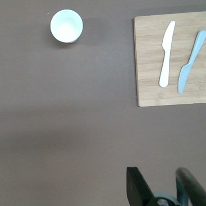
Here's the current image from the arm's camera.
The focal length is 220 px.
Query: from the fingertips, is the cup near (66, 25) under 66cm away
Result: yes
